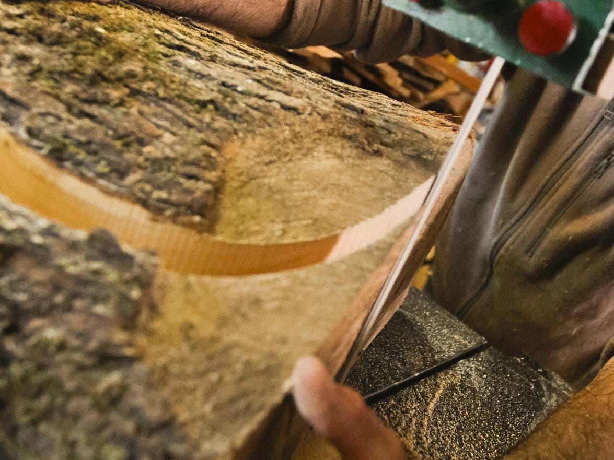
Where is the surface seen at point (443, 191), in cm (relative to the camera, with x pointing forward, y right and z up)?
(118, 27, 8)

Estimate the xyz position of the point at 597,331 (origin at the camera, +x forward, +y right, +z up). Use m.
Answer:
(2.02, 0.98, -0.34)

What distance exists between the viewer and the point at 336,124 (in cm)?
119

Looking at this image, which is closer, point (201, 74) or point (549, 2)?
point (549, 2)

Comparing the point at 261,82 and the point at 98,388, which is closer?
the point at 98,388

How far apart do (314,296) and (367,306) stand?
0.19 m

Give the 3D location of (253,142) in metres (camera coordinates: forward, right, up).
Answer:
(1.02, -0.08, 0.15)

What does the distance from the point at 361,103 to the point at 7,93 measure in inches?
28.9

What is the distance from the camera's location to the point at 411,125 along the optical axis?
1325mm

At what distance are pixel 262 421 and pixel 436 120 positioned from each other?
0.97 metres

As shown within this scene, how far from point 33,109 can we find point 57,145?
76mm

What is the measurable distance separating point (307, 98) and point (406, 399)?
0.66m

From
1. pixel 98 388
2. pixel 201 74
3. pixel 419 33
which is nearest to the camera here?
pixel 98 388

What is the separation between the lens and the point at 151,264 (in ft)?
2.31

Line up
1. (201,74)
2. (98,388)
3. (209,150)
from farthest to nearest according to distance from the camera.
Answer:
(201,74) > (209,150) > (98,388)

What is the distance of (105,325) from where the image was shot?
2.16 ft

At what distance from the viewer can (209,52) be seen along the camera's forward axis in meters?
1.26

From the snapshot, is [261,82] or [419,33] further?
[419,33]

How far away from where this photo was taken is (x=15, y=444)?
636 millimetres

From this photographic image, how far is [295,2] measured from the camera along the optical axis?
170cm

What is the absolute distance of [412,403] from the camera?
1.29 meters

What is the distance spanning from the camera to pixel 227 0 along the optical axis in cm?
154

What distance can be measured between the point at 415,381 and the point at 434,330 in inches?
11.3
